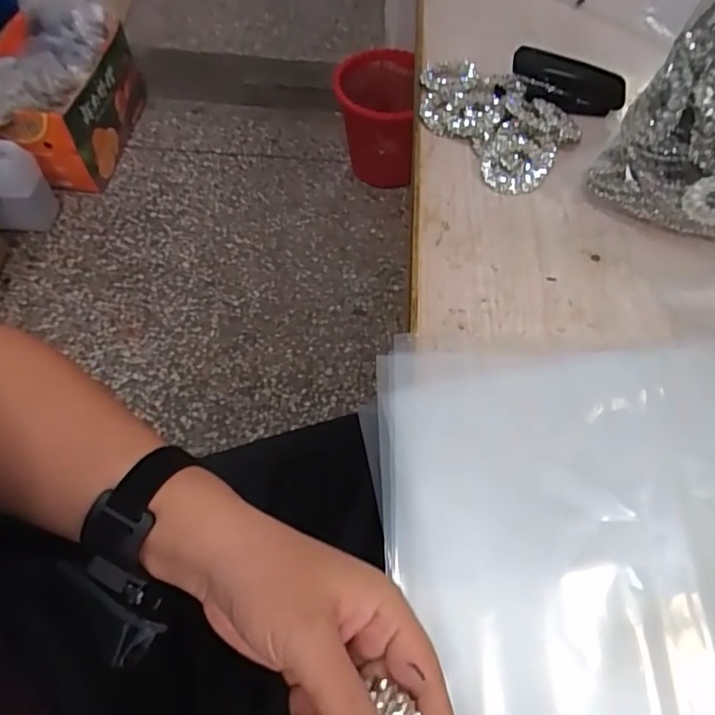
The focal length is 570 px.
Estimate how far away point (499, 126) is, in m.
0.526
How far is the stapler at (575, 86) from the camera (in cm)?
54.4
